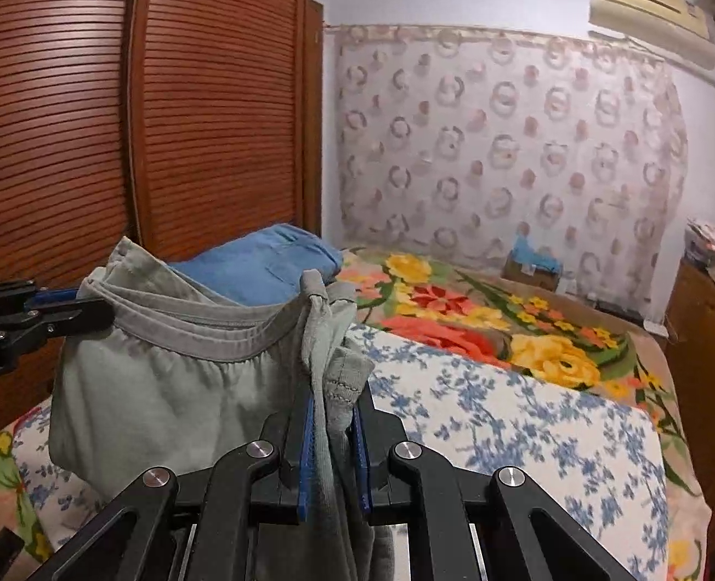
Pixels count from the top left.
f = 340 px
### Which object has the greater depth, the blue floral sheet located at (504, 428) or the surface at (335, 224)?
surface at (335, 224)

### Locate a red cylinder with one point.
Not visible.

